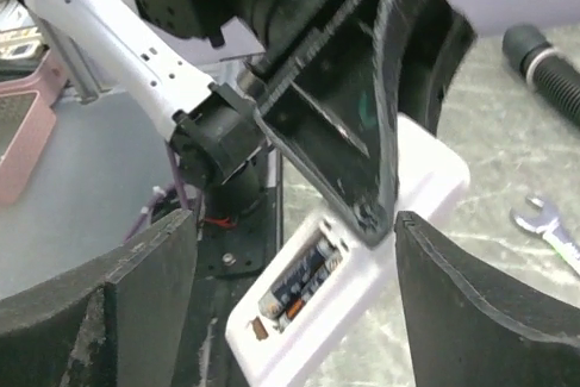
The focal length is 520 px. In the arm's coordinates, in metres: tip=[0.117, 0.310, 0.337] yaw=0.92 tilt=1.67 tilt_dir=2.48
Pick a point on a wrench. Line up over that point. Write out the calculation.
Wrench: at (543, 225)
Going straight down, the gripper lands at: (331, 351)
Gap right in the picture ≈ 0.184 m
Gap up in the picture ≈ 0.224 m
Picture right, in the arm's axes = (cos(yaw), sin(yaw)) = (cos(0.92), sin(0.92)) = (0.606, 0.796)
Picture up, in the arm's axes = (-sin(yaw), cos(yaw)) = (-0.796, 0.606)
Move = gap right × picture right + gap up × picture up = 0.184 × (0.606, 0.796) + 0.224 × (-0.796, 0.606) = (-0.067, 0.282) m
Goal = tip + move = (0.117, 0.310) + (-0.067, 0.282) = (0.050, 0.592) m
Distance to move = √((-0.067)² + 0.282²) = 0.290 m
Lined up already (within 0.02 m)? 0.290 ≥ 0.02, so no
